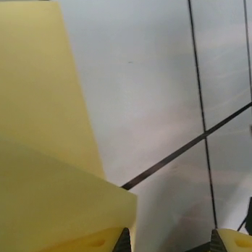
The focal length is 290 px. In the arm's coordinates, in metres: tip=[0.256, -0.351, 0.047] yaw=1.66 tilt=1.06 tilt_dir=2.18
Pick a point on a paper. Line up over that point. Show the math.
Paper: pixel (9, 143)
Where the gripper would land: (92, 222)
Gap right in the picture ≈ -0.034 m
Gap up in the picture ≈ 0.033 m
Picture right, in the arm's axes = (cos(yaw), sin(yaw)) = (cos(1.66), sin(1.66)) = (-0.089, 0.996)
Picture up, in the arm's axes = (-sin(yaw), cos(yaw)) = (-0.996, -0.089)
Move = gap right × picture right + gap up × picture up = -0.034 × (-0.089, 0.996) + 0.033 × (-0.996, -0.089) = (-0.030, -0.037) m
New position = tip + move = (0.256, -0.351) + (-0.030, -0.037) = (0.226, -0.388) m
Length of the move = √((-0.030)² + (-0.037)²) = 0.048 m
Lined up to begin with (within 0.02 m)? 0.048 ≥ 0.02, so no
